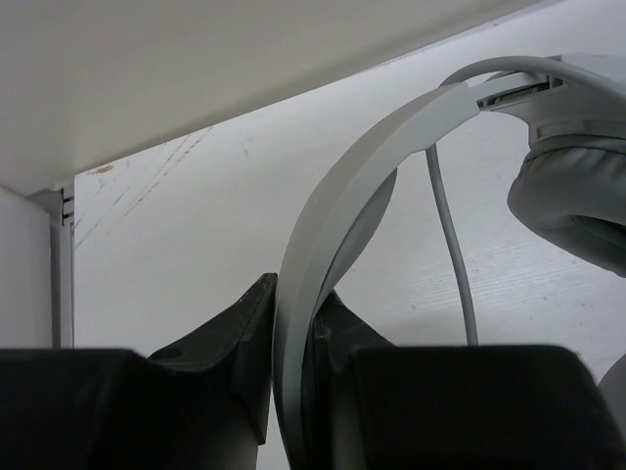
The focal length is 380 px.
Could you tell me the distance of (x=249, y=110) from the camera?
1.844 feet

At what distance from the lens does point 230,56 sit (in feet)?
1.56

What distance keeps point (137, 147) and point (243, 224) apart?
0.747ft

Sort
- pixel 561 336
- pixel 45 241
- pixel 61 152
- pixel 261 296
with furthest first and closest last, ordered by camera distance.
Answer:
pixel 45 241 → pixel 61 152 → pixel 561 336 → pixel 261 296

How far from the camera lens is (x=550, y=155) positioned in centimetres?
13.1

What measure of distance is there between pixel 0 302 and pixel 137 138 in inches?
11.89

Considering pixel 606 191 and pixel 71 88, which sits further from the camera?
pixel 71 88

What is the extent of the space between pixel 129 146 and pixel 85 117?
0.08 metres

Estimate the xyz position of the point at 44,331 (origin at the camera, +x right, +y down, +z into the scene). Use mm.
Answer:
(-421, 141, 588)

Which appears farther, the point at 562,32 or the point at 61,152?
the point at 61,152

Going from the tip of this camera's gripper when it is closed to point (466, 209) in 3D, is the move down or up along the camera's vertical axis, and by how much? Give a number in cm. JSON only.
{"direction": "up", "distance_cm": 5.3}

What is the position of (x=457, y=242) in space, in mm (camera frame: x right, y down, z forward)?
(162, 2, 435)

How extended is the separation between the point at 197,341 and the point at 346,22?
1.618 feet

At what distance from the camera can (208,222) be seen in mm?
521

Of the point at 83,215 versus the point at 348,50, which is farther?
the point at 83,215

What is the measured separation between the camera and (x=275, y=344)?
0.10 meters

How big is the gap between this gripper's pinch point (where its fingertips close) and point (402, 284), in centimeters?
30.8

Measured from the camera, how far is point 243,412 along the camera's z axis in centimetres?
6.7

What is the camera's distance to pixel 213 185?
53.7cm

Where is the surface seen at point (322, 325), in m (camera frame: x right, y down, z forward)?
(0.002, 0.020, 0.092)

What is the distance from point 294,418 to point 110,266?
0.52m

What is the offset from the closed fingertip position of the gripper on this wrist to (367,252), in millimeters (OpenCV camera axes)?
(68, -2, 307)

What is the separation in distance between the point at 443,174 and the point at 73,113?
1.578 feet

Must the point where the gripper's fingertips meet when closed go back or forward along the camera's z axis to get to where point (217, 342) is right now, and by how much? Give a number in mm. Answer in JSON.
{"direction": "back", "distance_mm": 68}

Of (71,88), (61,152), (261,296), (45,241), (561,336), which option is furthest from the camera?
(45,241)

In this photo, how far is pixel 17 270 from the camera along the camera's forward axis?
577 millimetres

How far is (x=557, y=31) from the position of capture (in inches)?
19.04
